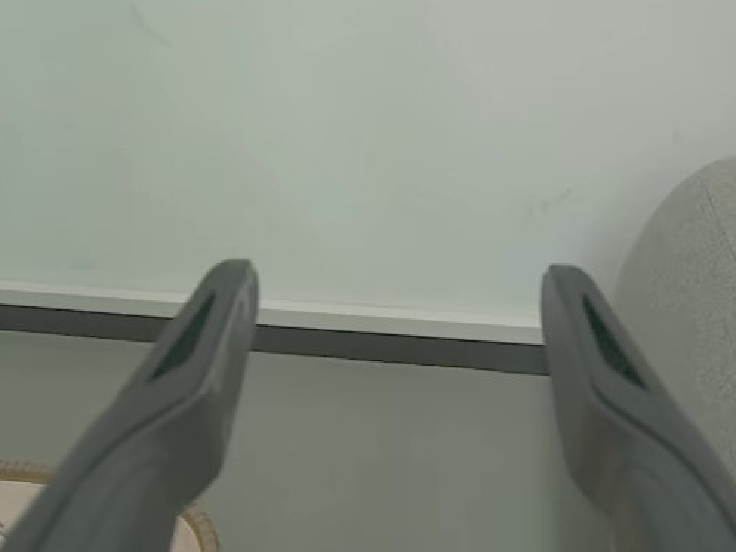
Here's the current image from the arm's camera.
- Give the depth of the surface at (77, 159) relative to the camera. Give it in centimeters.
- 72.1 centimetres
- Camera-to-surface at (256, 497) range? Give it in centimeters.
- 66.8 centimetres
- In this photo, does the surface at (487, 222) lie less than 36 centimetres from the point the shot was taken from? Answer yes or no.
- no
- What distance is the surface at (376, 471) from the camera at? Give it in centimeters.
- 68.2 centimetres
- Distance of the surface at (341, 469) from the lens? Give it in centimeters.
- 68.7 centimetres
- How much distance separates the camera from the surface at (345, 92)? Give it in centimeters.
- 62.8 centimetres
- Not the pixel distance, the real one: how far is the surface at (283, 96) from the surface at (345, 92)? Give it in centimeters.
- 5.7 centimetres
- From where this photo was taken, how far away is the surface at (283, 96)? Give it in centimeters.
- 64.0 centimetres
